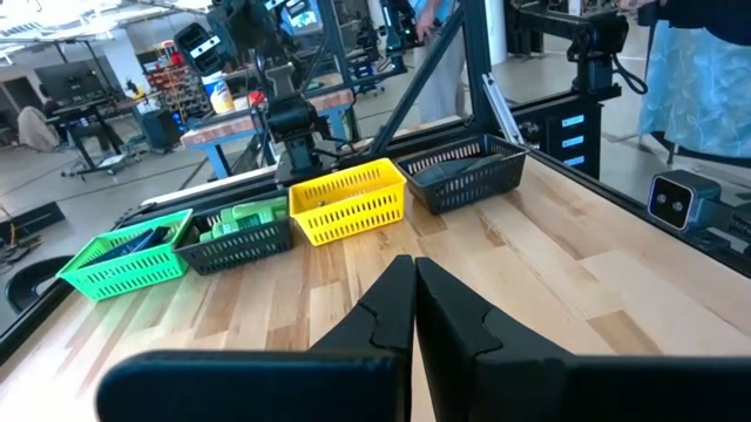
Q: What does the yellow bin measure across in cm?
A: approximately 14.5 cm
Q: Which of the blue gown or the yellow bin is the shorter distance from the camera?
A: the yellow bin
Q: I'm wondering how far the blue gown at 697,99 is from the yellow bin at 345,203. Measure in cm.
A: approximately 228.1 cm
